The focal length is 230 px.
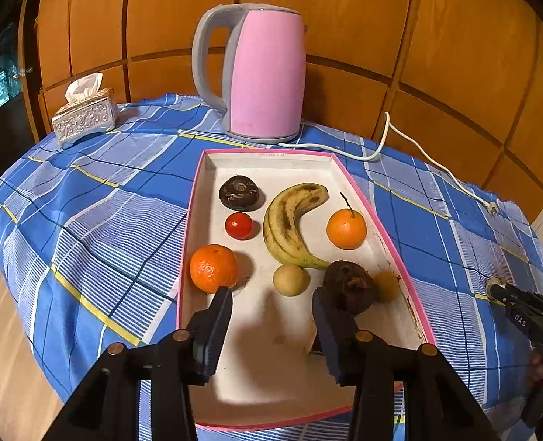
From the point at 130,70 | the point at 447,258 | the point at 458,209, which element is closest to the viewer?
the point at 447,258

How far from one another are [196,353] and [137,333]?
0.376 feet

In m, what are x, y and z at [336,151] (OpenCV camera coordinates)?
(0.114, -0.123, 0.377)

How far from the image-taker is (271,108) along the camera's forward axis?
328 mm

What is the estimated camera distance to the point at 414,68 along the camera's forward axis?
343 mm

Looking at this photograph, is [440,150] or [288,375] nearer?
[288,375]

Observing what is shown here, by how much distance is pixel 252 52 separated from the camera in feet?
0.867

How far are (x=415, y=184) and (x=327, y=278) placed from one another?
32.4 centimetres

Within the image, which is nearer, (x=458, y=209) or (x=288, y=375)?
(x=288, y=375)

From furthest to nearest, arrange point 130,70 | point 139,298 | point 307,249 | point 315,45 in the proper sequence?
1. point 130,70
2. point 315,45
3. point 307,249
4. point 139,298

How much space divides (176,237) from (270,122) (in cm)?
23.7

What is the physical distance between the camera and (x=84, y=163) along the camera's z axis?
30.4cm

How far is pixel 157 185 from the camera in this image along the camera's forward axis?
0.275m

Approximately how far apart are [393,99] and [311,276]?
469 millimetres

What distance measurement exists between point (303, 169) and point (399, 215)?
155mm

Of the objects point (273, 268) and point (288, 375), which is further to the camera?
point (273, 268)

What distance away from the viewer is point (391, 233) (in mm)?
254

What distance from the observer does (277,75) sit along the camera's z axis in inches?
11.48

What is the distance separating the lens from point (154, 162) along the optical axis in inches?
12.49

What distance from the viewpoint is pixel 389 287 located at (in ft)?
0.565

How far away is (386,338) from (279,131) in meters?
0.331

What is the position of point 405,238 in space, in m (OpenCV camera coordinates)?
(0.172, 0.021, 0.255)

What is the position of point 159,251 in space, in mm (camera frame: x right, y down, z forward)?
(-108, 29, 199)
